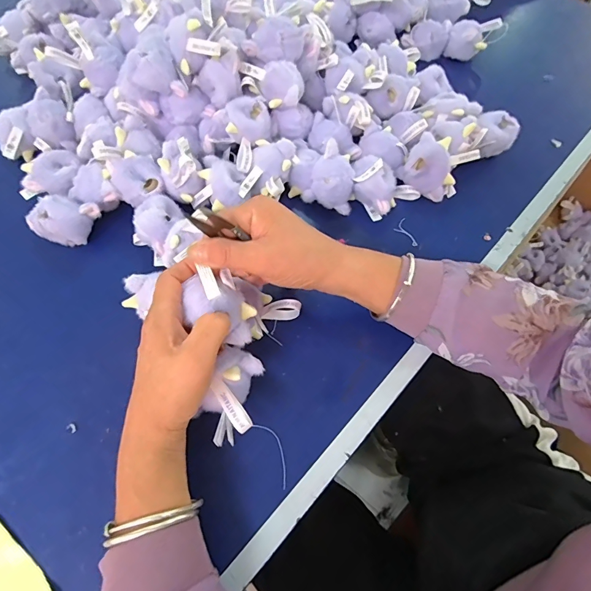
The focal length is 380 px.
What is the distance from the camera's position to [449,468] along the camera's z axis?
17.35 inches

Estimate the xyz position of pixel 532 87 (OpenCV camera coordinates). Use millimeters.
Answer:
(352, -309, 558)

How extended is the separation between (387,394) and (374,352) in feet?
0.134

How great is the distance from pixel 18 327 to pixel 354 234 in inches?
14.33

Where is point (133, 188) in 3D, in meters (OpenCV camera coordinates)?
(-0.174, -0.115, 0.404)

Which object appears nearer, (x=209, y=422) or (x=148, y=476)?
(x=148, y=476)

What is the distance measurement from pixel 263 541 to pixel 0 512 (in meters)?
0.215

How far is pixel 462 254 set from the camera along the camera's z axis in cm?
42.2

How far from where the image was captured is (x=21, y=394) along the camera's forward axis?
0.348 meters

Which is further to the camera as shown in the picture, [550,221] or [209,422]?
[550,221]

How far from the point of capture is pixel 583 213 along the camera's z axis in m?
1.057

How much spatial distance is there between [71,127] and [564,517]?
0.662 m

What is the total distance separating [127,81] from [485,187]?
1.424ft

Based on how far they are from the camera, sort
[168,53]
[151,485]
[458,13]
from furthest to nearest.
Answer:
[458,13] > [168,53] > [151,485]

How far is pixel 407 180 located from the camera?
446 mm

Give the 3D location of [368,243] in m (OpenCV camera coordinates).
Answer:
(0.083, -0.059, 0.432)

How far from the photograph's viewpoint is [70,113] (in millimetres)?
448

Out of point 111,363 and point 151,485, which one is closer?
point 151,485

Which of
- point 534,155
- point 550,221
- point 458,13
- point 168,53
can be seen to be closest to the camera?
point 168,53

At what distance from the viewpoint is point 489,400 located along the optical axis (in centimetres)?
43.6

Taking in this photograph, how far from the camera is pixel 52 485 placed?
314 mm

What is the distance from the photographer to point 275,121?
0.453 m

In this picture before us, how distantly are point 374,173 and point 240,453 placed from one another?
0.314m
